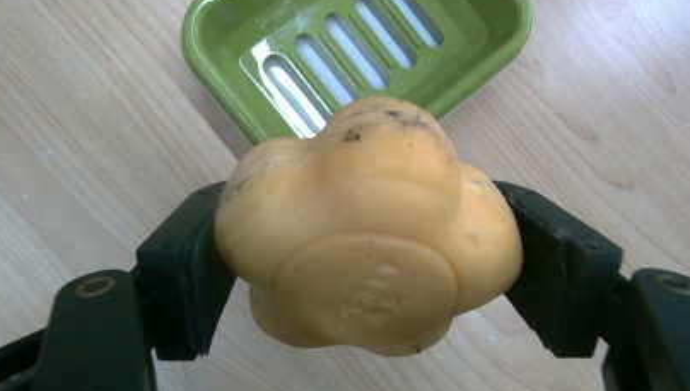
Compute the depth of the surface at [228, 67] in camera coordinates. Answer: It's about 15 cm away.
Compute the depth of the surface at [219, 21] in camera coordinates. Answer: It's about 15 cm away.
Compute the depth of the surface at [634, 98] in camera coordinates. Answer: It's about 20 cm away.
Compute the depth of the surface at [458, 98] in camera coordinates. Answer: It's about 15 cm away.
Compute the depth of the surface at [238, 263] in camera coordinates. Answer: It's about 7 cm away.
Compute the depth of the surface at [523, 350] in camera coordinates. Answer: It's about 18 cm away.
